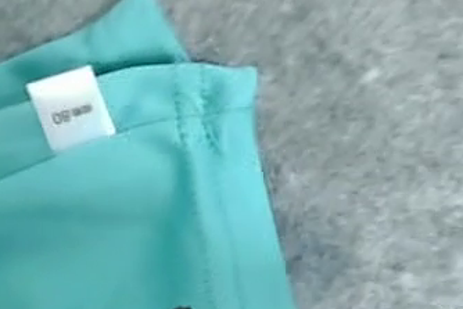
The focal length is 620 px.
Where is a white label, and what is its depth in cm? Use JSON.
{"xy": [67, 99], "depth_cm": 15.9}
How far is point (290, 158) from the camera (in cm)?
16.2
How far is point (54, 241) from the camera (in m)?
0.155
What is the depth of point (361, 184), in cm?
16.1
